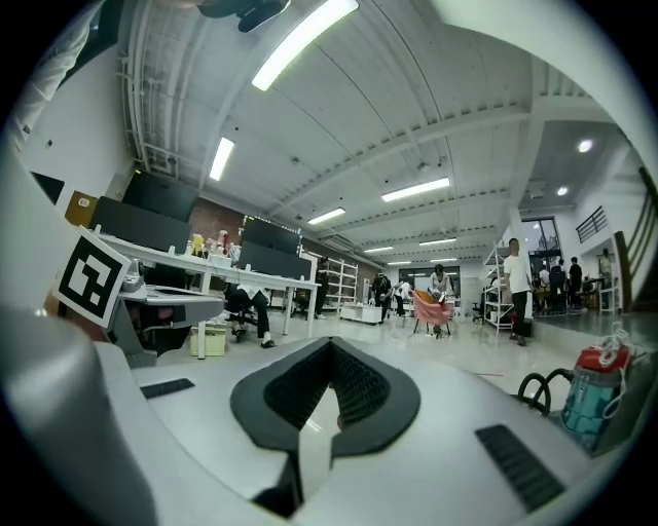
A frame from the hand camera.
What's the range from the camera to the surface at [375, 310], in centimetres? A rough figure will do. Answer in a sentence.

From the lens, the surface at [375, 310] is about 348 cm away.

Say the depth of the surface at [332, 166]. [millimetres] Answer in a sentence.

Measured from the camera, the surface at [332, 166] is 2593 mm away.

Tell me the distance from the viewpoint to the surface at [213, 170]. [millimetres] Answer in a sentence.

The surface at [213, 170] lies at roughly 2162 mm from the camera.

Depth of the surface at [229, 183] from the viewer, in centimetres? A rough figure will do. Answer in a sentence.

The distance between the lens and the surface at [229, 183] is 313 cm.

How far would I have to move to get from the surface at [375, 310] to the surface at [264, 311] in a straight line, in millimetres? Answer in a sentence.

The segment joining the surface at [375, 310] and the surface at [264, 311] has a length of 2602 mm.

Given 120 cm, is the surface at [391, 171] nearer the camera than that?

no

